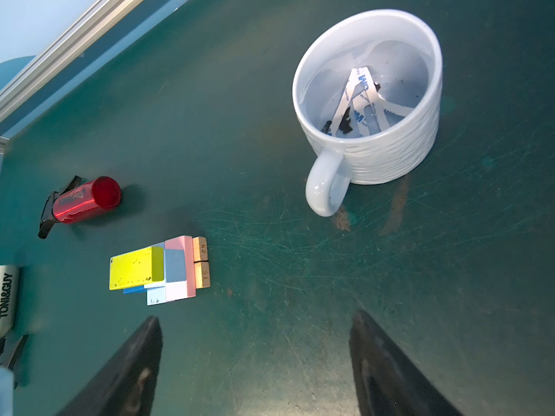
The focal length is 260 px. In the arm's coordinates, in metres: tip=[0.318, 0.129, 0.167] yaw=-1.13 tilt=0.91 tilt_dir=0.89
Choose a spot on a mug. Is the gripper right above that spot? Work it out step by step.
Mug: at (376, 152)
Where the gripper would land: (333, 294)
Offset right in the picture ≈ 0.051 m
Offset up in the picture ≈ 0.087 m
Picture right, in the arm's axes = (cos(yaw), sin(yaw)) = (cos(-1.13), sin(-1.13)) = (0.427, -0.904)
Picture up, in the arm's axes = (-sin(yaw), cos(yaw)) = (0.904, 0.427)
Move = offset right × picture right + offset up × picture up = 0.051 × (0.427, -0.904) + 0.087 × (0.904, 0.427) = (0.100, -0.009) m
Target = tip + move = (0.318, 0.129) + (0.100, -0.009) = (0.418, 0.120) m
Distance to move = √(0.100² + (-0.009)²) = 0.100 m
Lined up (within 0.02 m)? 0.100 ≥ 0.02, so no
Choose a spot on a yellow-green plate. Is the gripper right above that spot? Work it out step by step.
Yellow-green plate: at (135, 268)
Where the gripper would land: (333, 294)
Offset right in the picture ≈ -0.166 m
Offset up in the picture ≈ 0.022 m
Picture right, in the arm's axes = (cos(yaw), sin(yaw)) = (cos(-1.13), sin(-1.13)) = (0.427, -0.904)
Picture up, in the arm's axes = (-sin(yaw), cos(yaw)) = (0.904, 0.427)
Move = offset right × picture right + offset up × picture up = -0.166 × (0.427, -0.904) + 0.022 × (0.904, 0.427) = (-0.051, 0.159) m
Target = tip + move = (0.318, 0.129) + (-0.051, 0.159) = (0.267, 0.288) m
Distance to move = √((-0.051)² + 0.159²) = 0.167 m
Lined up (within 0.02 m)? 0.167 ≥ 0.02, so no
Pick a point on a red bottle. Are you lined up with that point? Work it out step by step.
Red bottle: at (85, 200)
Where the gripper would land: (333, 294)
Offset right in the picture ≈ -0.321 m
Offset up in the picture ≈ 0.109 m
Picture right, in the arm's axes = (cos(yaw), sin(yaw)) = (cos(-1.13), sin(-1.13)) = (0.427, -0.904)
Picture up, in the arm's axes = (-sin(yaw), cos(yaw)) = (0.904, 0.427)
Move = offset right × picture right + offset up × picture up = -0.321 × (0.427, -0.904) + 0.109 × (0.904, 0.427) = (-0.039, 0.337) m
Target = tip + move = (0.318, 0.129) + (-0.039, 0.337) = (0.279, 0.466) m
Distance to move = √((-0.039)² + 0.337²) = 0.339 m
Lined up (within 0.02 m)? 0.339 ≥ 0.02, so no
